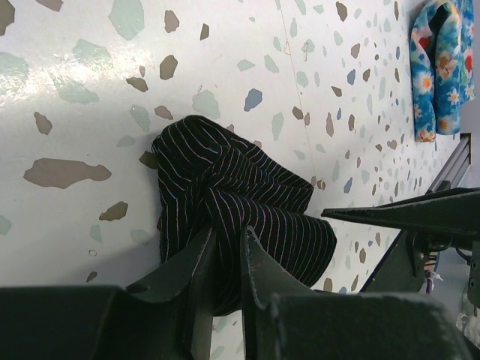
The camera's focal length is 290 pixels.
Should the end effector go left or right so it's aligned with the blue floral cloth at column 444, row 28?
Right.
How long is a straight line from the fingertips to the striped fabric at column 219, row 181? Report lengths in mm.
25 millimetres.
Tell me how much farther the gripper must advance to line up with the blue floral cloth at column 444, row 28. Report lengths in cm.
28.3 centimetres.
